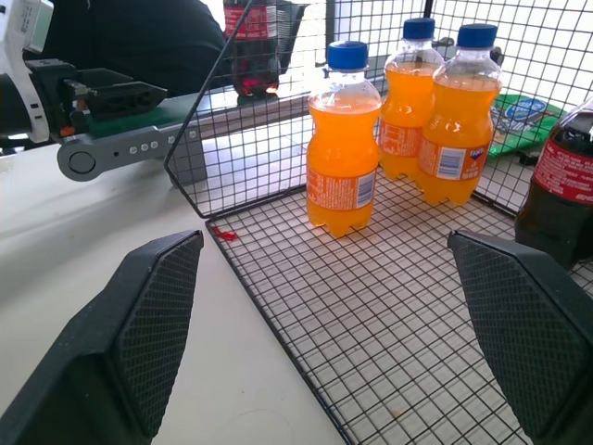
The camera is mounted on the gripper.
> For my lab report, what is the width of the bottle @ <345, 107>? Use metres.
0.054 metres
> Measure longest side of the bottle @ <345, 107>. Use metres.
0.160 metres
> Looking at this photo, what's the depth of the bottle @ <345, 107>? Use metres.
0.279 metres
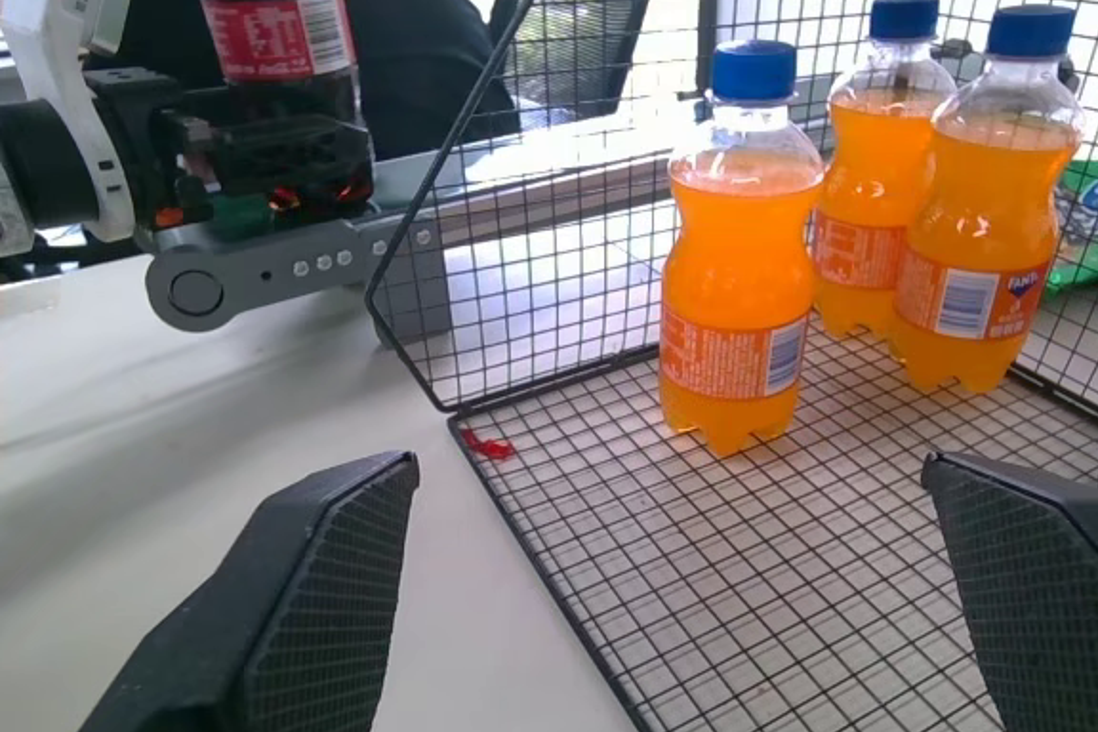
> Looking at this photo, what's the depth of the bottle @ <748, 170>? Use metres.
0.271 metres
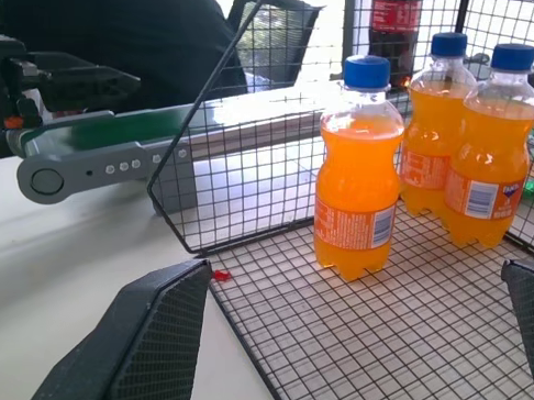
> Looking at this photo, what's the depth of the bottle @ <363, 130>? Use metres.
0.286 metres
